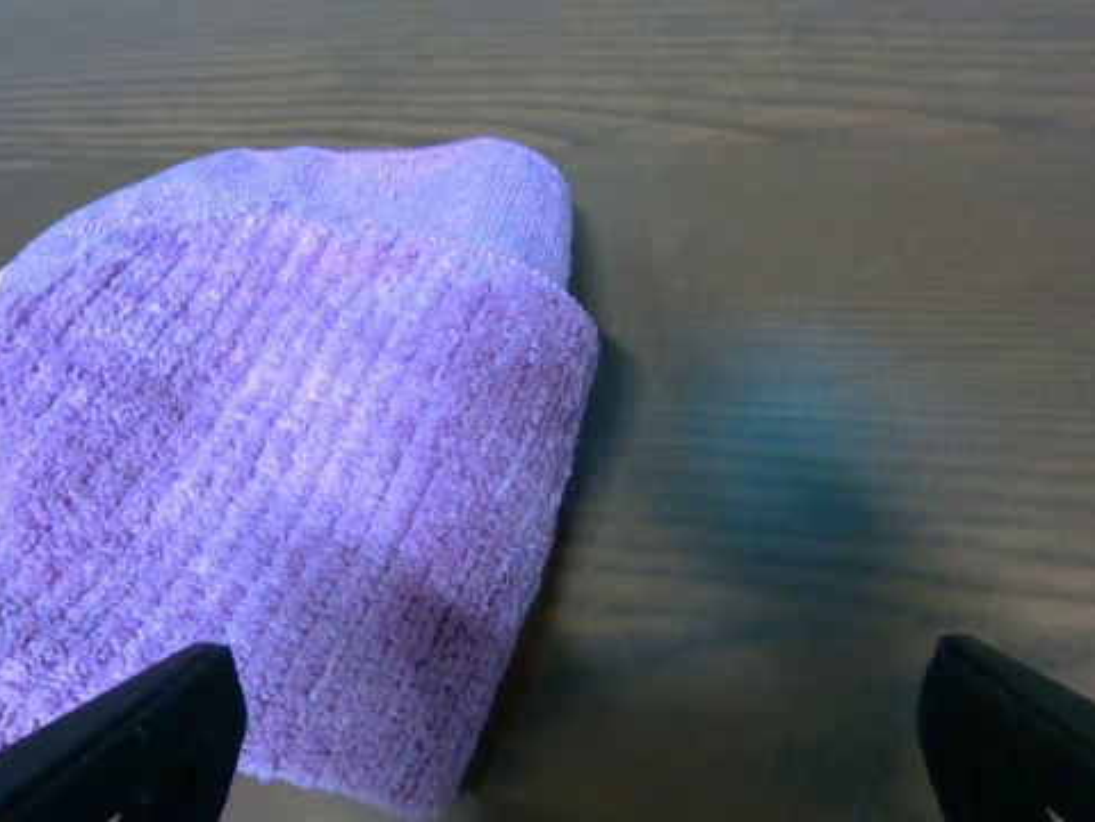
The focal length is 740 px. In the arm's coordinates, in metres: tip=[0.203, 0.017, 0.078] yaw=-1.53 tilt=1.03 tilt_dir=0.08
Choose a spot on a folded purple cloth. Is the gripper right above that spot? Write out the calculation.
Folded purple cloth: pixel (222, 457)
Spot straight below the gripper: (591, 766)
Offset right in the image ≈ -0.077 m
Offset up in the image ≈ 0.054 m
Image right, in the arm's axes = (cos(yaw), sin(yaw)) = (cos(-1.53), sin(-1.53)) = (0.041, -0.999)
Image up, in the arm's axes = (-sin(yaw), cos(yaw)) = (0.999, 0.041)
Move = offset right × image right + offset up × image up = -0.077 × (0.041, -0.999) + 0.054 × (0.999, 0.041) = (0.051, 0.079) m
Target = tip + move = (0.203, 0.017) + (0.051, 0.079) = (0.254, 0.096) m
Distance to move = √(0.051² + 0.079²) = 0.094 m
Lined up (within 0.02 m)? 0.094 ≥ 0.02, so no
